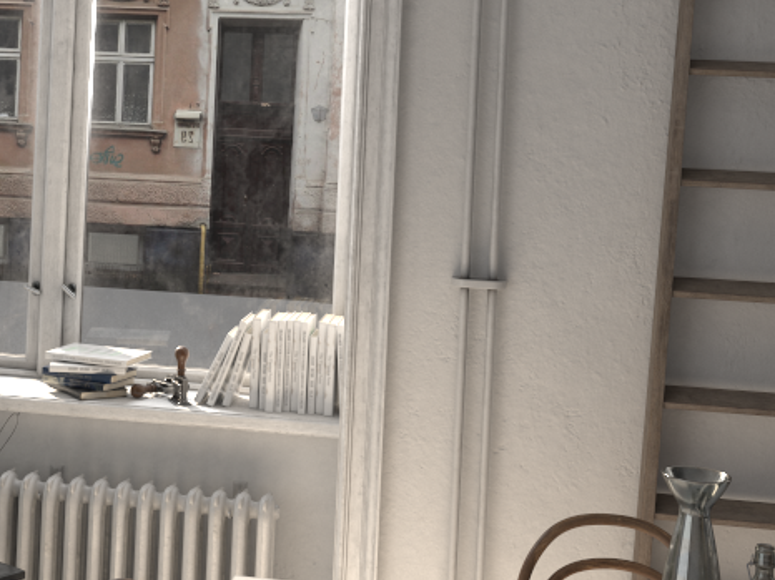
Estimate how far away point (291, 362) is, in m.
4.000
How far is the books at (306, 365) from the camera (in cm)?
398.5
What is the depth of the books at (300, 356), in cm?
401.0
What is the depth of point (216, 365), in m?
3.978
